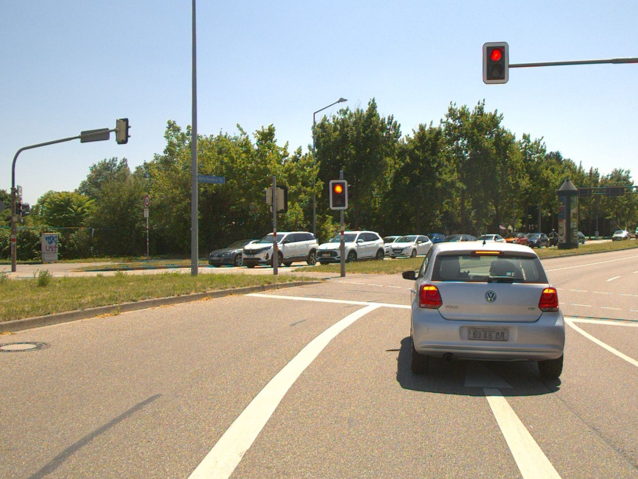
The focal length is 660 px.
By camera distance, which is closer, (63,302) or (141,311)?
(63,302)

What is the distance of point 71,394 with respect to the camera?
6198mm

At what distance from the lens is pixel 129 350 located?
8.88m

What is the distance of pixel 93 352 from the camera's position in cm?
868

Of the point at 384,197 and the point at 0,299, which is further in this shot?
the point at 384,197

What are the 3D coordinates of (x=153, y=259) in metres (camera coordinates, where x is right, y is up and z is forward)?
(-10.04, -1.18, 40.47)

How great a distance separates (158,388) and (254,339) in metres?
3.14

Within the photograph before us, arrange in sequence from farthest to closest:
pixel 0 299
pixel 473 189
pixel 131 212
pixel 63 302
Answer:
pixel 473 189
pixel 131 212
pixel 0 299
pixel 63 302

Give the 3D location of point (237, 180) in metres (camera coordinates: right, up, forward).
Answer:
(-5.08, 3.47, 41.09)

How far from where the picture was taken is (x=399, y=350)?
29.5ft

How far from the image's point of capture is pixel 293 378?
7.26 m

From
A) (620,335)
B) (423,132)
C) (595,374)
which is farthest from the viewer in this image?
(423,132)

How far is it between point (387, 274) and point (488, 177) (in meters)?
41.1

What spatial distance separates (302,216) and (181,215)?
12635mm

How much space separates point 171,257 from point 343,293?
85.8 feet

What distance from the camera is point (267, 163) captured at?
40012 millimetres

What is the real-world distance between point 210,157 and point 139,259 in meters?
7.26

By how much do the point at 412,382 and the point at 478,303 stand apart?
106cm

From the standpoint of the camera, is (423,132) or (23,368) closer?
(23,368)

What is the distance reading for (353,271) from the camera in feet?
83.3

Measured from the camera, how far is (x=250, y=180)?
40.2 metres

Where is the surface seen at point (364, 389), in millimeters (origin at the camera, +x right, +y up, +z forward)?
(462, -1452, 6727)

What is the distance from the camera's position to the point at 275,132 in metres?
40.9
